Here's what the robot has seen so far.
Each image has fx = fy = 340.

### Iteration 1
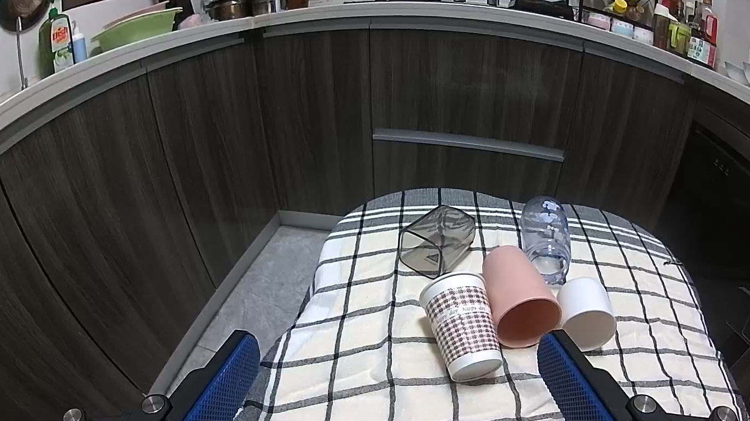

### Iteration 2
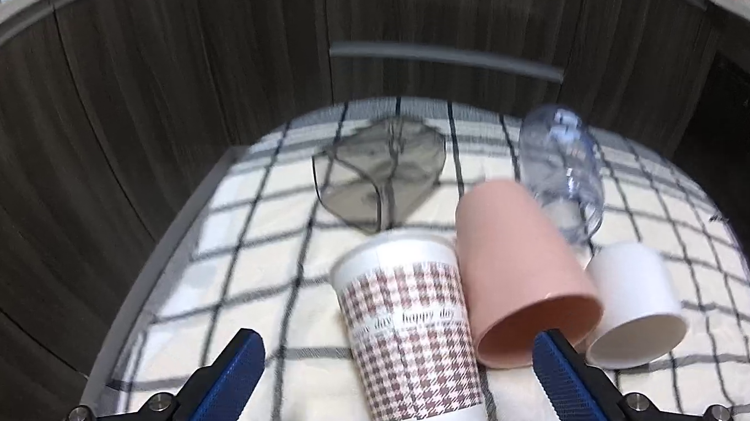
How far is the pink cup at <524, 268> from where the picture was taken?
About 0.157 m.
